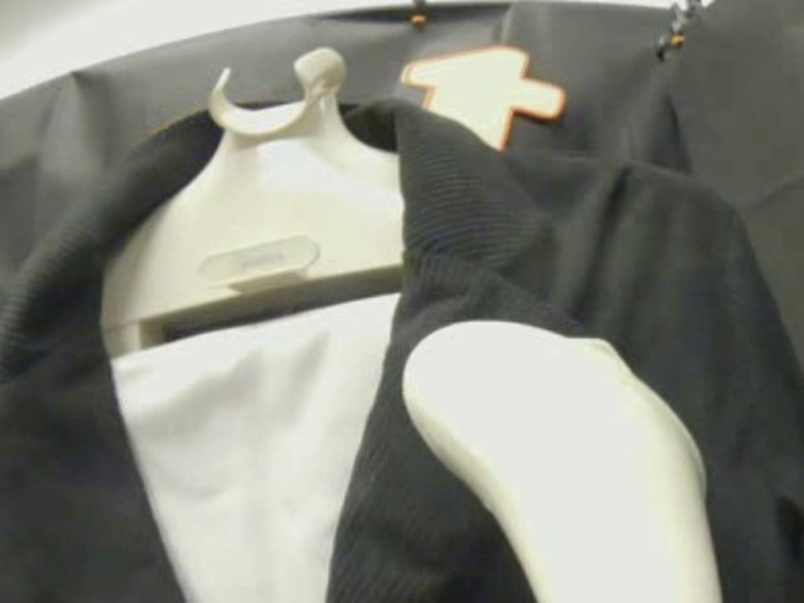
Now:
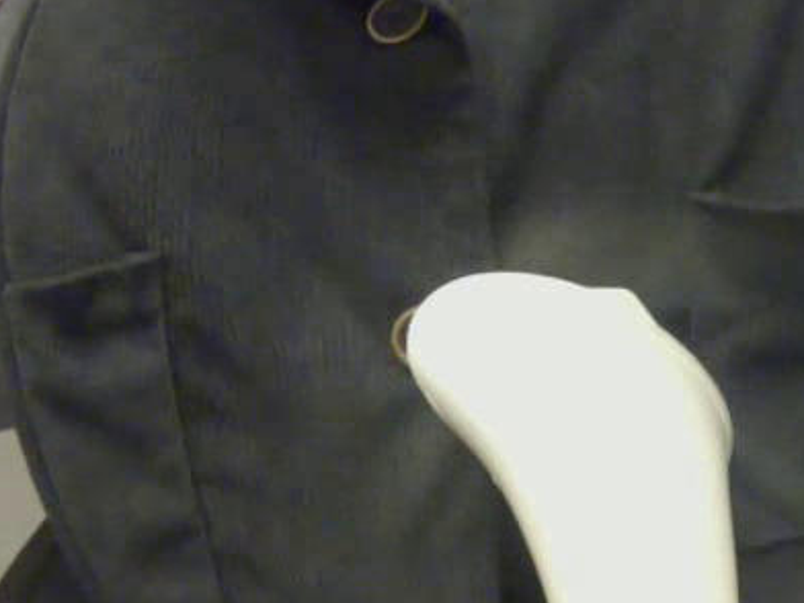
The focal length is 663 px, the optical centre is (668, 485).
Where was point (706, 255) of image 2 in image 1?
out of view
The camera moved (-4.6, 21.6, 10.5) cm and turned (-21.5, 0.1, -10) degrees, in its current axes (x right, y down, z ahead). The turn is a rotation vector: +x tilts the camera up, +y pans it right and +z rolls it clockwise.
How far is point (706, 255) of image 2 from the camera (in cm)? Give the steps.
Match in image 1: out of view, so can't triangulate
Depth ~ 19.0 cm
